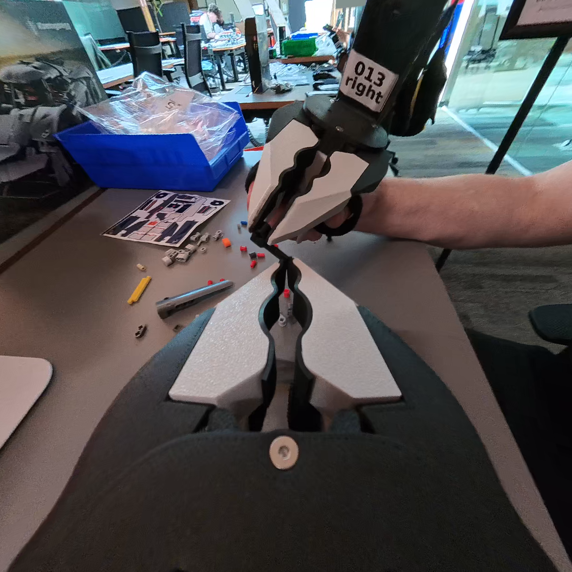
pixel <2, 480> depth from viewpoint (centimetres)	17.5
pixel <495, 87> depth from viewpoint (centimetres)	329.3
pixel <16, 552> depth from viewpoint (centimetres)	14.9
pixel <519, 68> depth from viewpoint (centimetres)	332.4
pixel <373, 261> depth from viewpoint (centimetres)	30.4
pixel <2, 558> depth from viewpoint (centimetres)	14.8
